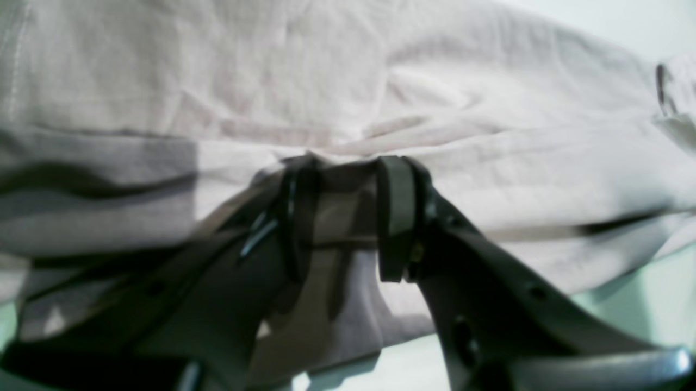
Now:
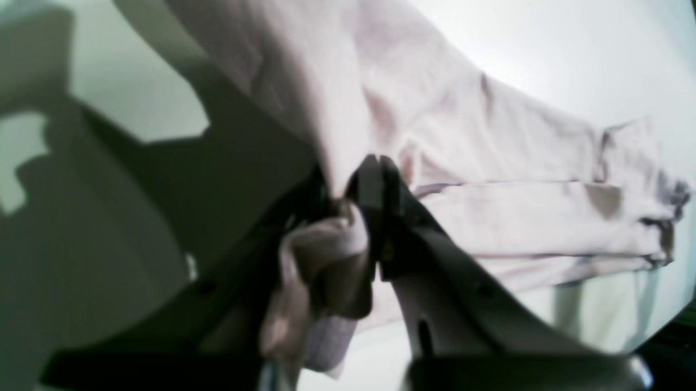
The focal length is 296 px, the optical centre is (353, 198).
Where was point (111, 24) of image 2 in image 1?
out of view
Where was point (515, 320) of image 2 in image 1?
on the gripper
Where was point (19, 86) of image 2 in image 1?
out of view
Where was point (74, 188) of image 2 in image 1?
out of view
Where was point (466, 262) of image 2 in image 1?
on the gripper
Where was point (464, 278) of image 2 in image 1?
on the gripper
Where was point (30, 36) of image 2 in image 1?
out of view
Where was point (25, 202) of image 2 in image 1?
out of view
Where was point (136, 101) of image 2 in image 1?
out of view
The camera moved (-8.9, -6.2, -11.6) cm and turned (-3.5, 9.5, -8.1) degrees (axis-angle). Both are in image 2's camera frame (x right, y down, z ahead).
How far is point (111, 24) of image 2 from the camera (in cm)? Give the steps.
Same point in image 1: out of view, so can't triangulate
Depth by eye ≈ 11.6 cm
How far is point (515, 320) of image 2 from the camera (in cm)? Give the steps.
Same point in image 1: it moves with the camera, so can't triangulate
Depth by eye ≈ 5.7 cm
